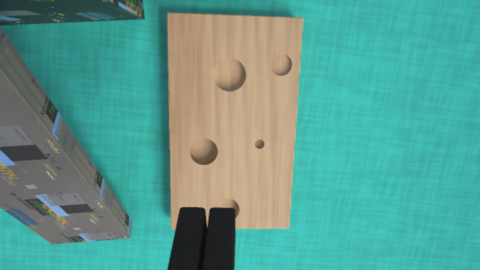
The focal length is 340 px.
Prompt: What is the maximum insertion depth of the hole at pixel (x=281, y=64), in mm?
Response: 3 millimeters.

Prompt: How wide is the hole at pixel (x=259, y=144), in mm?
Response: 6 millimeters.

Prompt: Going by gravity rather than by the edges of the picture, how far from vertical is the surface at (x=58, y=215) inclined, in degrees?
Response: 49 degrees.

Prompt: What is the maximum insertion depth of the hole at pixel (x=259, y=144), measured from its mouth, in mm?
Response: 4 millimeters.

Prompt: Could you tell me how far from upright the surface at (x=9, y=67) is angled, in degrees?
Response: 0 degrees.

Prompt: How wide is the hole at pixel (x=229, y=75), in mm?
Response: 19 millimeters.

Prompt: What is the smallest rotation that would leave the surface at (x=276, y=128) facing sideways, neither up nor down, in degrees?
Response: 90 degrees.

